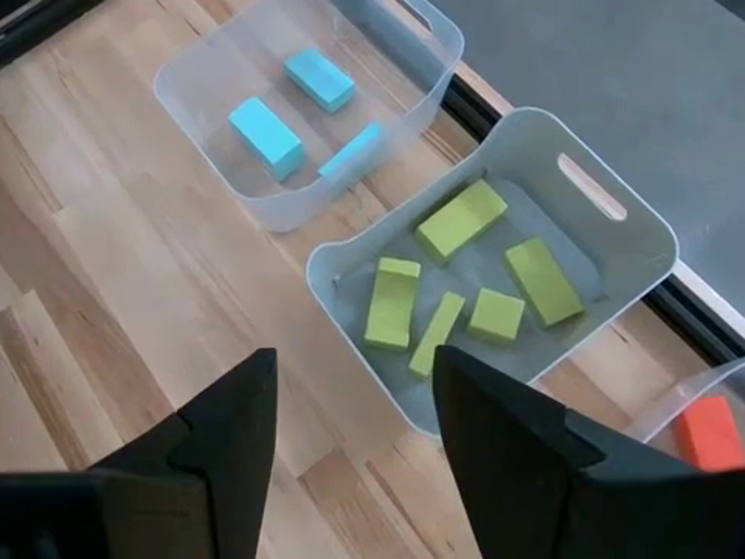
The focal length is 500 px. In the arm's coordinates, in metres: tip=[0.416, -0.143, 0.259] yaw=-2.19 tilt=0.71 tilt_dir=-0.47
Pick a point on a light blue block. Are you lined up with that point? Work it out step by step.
Light blue block: pixel (323, 79)
Going straight down, the gripper lands at: (376, 429)
Offset right in the image ≈ -0.033 m
Offset up in the image ≈ 0.279 m
Image right, in the arm's axes = (cos(yaw), sin(yaw)) = (cos(-2.19), sin(-2.19)) = (-0.580, -0.814)
Image up, in the arm's axes = (-sin(yaw), cos(yaw)) = (0.814, -0.580)
Move = offset right * image right + offset up * image up = -0.033 * (-0.580, -0.814) + 0.279 * (0.814, -0.580) = (0.246, -0.135) m
Target = tip + move = (0.416, -0.143) + (0.246, -0.135) = (0.662, -0.278) m
Distance to move = sqrt(0.246^2 + (-0.135)^2) = 0.281 m
Lined up (within 0.02 m)? 0.281 >= 0.02, so no
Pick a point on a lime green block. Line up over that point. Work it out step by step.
Lime green block: pixel (471, 211)
Going straight down, the gripper lands at: (376, 429)
Offset right in the image ≈ 0.074 m
Offset up in the image ≈ 0.149 m
Image right, in the arm's axes = (cos(yaw), sin(yaw)) = (cos(-2.19), sin(-2.19)) = (-0.580, -0.814)
Image up, in the arm's axes = (-sin(yaw), cos(yaw)) = (0.814, -0.580)
Move = offset right * image right + offset up * image up = 0.074 * (-0.580, -0.814) + 0.149 * (0.814, -0.580) = (0.078, -0.147) m
Target = tip + move = (0.416, -0.143) + (0.078, -0.147) = (0.494, -0.290) m
Distance to move = sqrt(0.078^2 + (-0.147)^2) = 0.166 m
Lined up before moving (within 0.02 m)? 0.166 >= 0.02, so no
